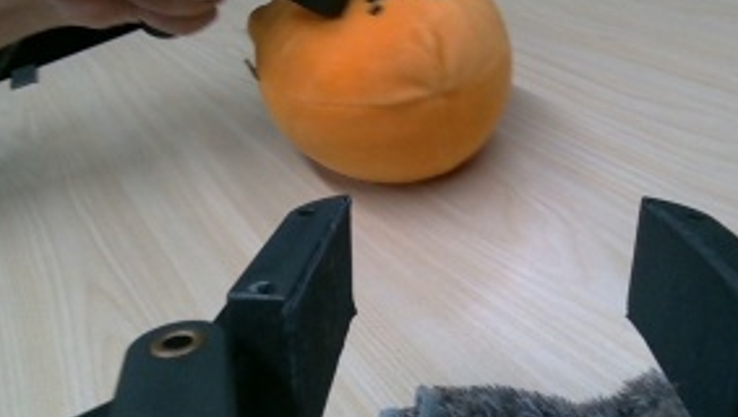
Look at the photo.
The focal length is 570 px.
- distance camera to the plush at x=389, y=66: 241 mm
- more remote of the spot at pixel x=363, y=108 and the spot at pixel x=569, y=16: The spot at pixel x=569, y=16
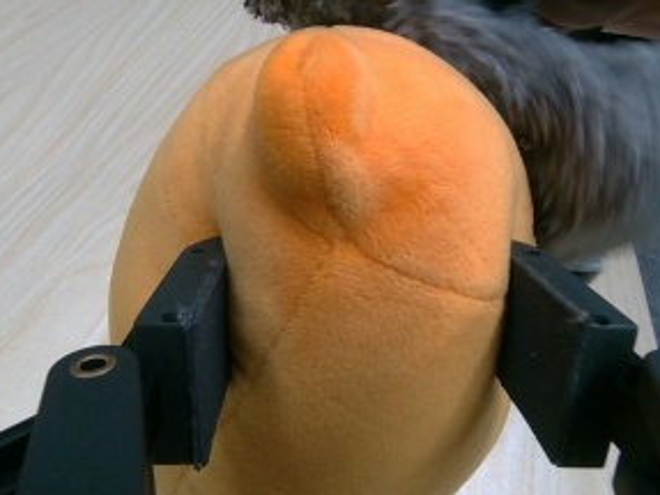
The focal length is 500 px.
- distance camera to the spot at pixel x=40, y=84: 313 mm
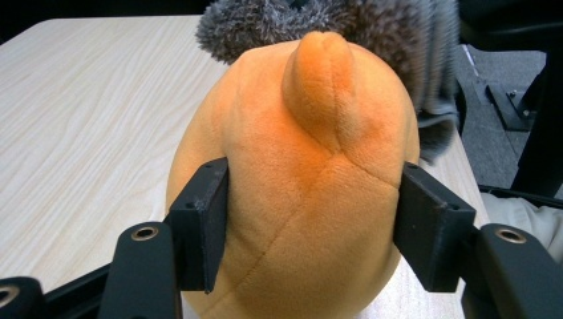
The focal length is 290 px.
- distance camera to the round orange plush toy at x=299, y=193: 79 mm
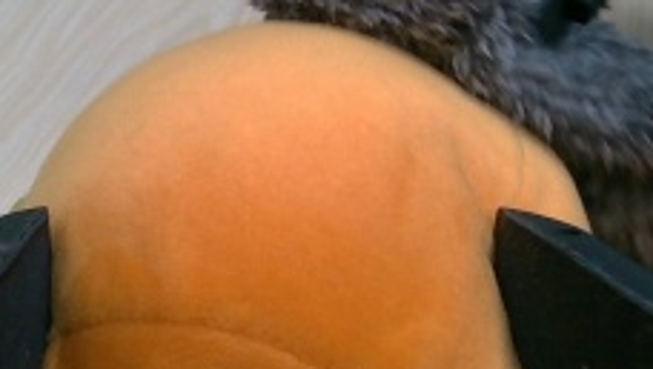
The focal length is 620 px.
- distance camera to the ball at x=282, y=293: 83 mm
